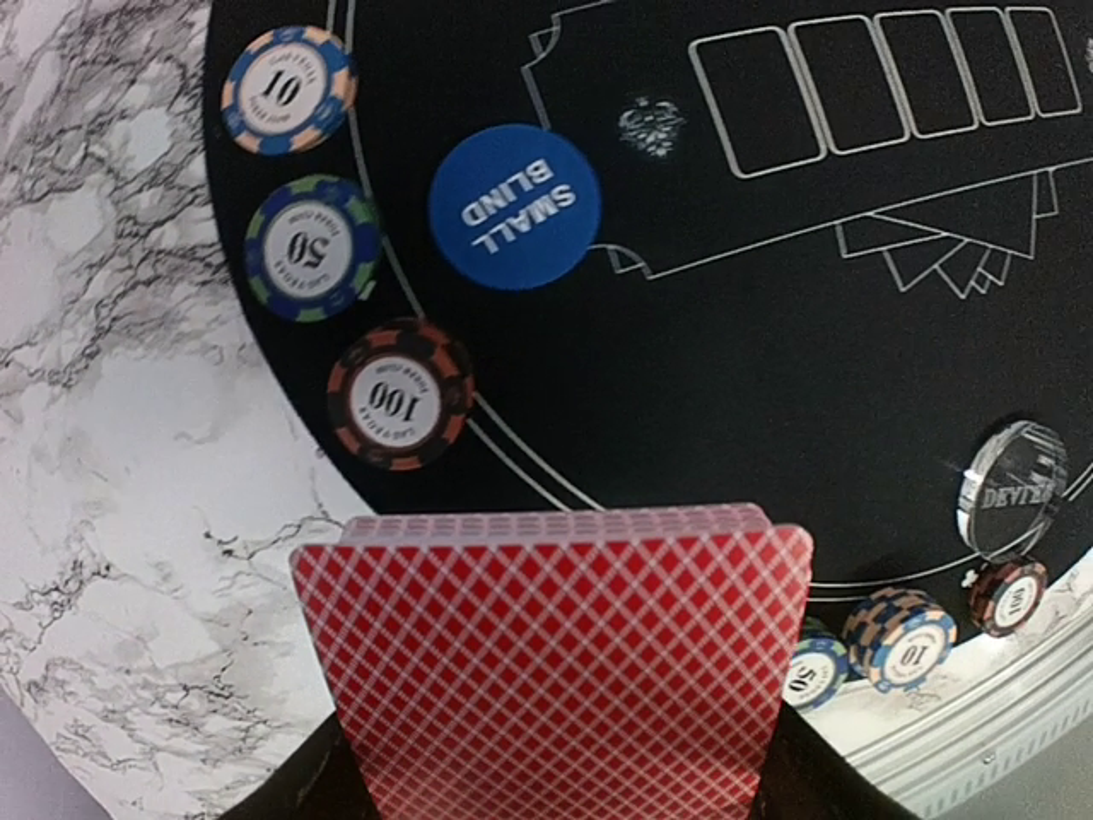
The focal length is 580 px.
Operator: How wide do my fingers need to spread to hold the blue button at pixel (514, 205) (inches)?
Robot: 1.9
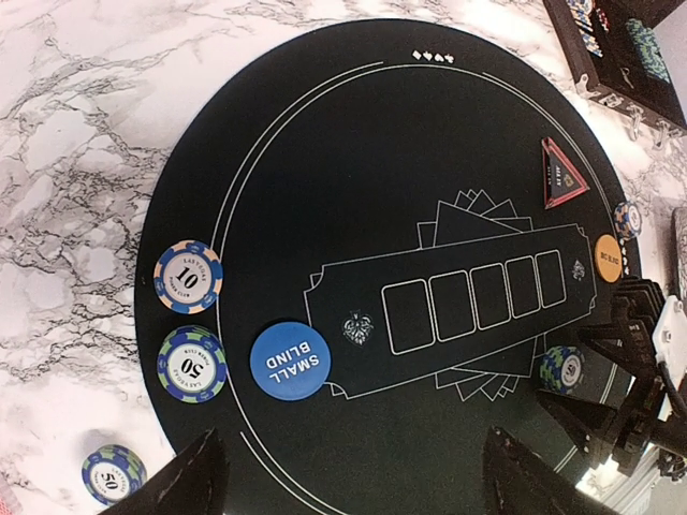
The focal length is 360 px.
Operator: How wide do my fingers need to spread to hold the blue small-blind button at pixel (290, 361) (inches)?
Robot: 1.9
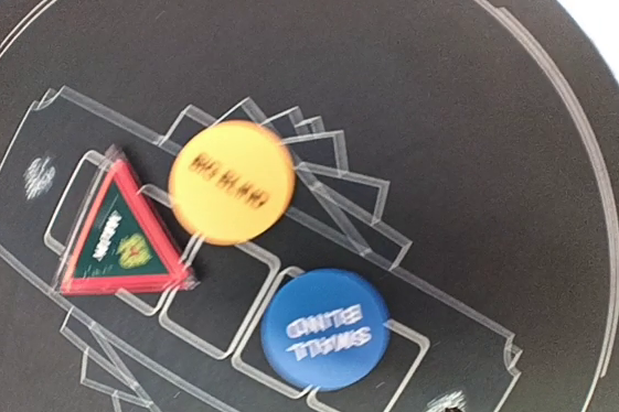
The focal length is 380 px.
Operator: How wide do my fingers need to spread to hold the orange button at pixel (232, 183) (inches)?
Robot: 2.1
